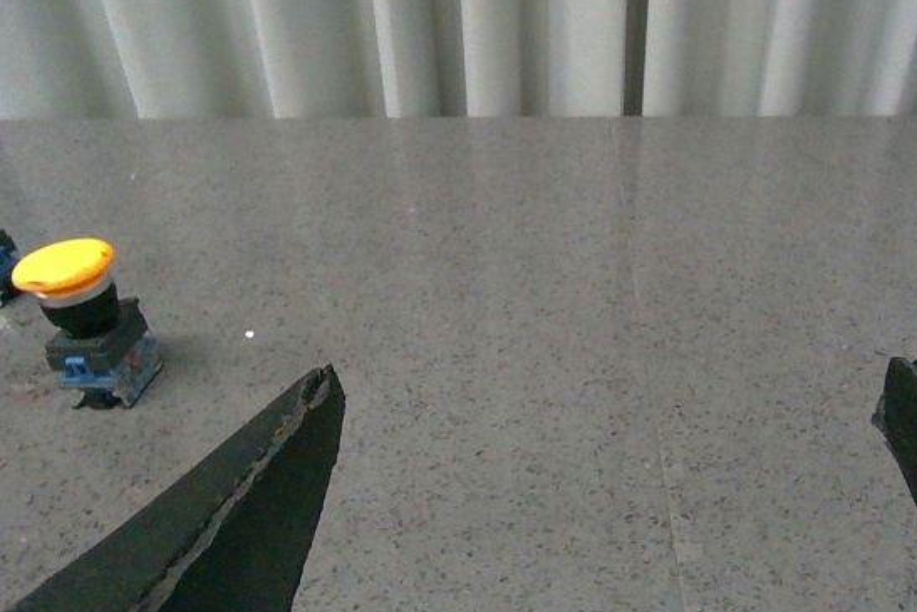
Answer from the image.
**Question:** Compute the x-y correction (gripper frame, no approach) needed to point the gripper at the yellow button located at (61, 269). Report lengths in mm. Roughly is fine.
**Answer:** Left 218mm, down 89mm

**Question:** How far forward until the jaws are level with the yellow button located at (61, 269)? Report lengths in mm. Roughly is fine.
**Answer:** 168mm

